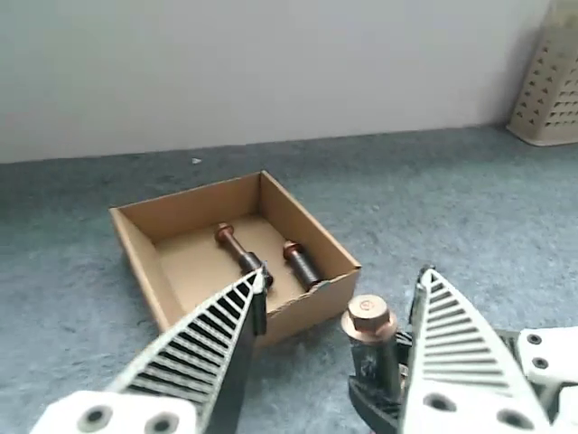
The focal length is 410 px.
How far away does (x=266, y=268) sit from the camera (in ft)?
1.197

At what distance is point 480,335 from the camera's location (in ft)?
0.289

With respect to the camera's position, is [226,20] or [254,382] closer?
[254,382]

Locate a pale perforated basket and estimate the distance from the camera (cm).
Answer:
(551, 81), 55.8 cm

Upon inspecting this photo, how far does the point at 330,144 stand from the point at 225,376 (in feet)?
1.628

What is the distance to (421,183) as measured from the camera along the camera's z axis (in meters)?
0.503

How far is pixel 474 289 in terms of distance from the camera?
375 mm

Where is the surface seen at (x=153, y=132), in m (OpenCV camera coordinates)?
(-0.163, -0.103, 0.496)

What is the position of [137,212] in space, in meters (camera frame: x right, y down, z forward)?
(-0.131, -0.005, 0.354)

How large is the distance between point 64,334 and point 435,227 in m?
0.361

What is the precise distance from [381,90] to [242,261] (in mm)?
331

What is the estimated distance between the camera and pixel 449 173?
20.73 inches

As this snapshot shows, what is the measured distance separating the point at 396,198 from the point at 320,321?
8.06 inches

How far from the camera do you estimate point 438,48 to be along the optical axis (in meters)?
0.537

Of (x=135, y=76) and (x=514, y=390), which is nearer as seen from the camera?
(x=514, y=390)

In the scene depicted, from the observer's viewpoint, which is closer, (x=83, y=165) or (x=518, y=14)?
(x=83, y=165)

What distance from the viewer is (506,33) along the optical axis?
55.3cm

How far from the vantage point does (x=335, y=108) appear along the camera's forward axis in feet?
1.803
